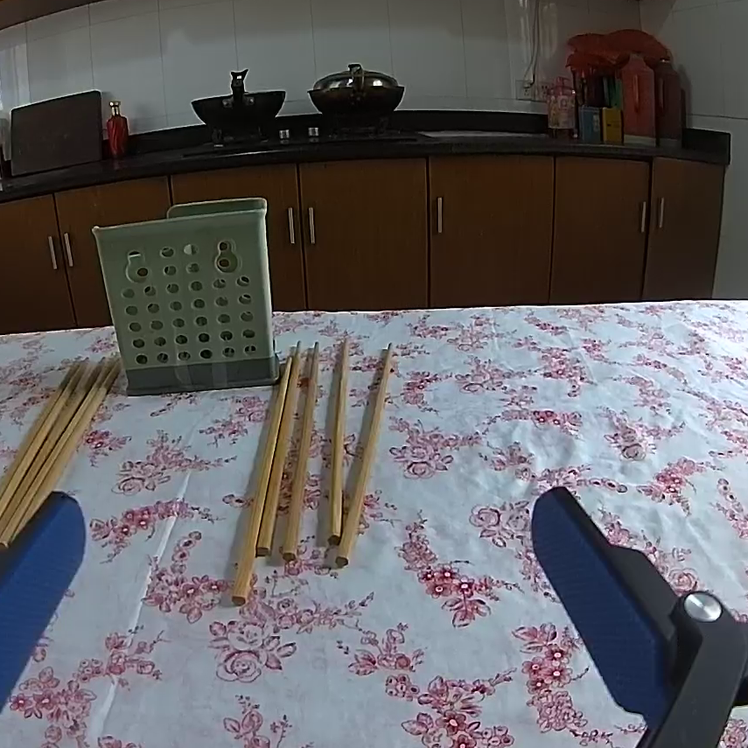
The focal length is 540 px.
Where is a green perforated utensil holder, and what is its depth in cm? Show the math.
Location: (189, 276)
Edges: (109, 303), (270, 290)
Size in the image = √((270 - 109)² + (303 - 290)²) = 162 px
Real size ≈ 12.8 cm
Distance = focal length · real size / size in the image = 540 · 12.8 / 162 = 42.7 cm
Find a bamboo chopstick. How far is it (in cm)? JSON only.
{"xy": [388, 355], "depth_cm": 46.4}
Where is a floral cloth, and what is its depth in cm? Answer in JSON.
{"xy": [402, 715], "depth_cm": 17.4}
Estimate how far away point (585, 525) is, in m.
0.09
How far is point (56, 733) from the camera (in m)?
0.16
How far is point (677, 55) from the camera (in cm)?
157.3
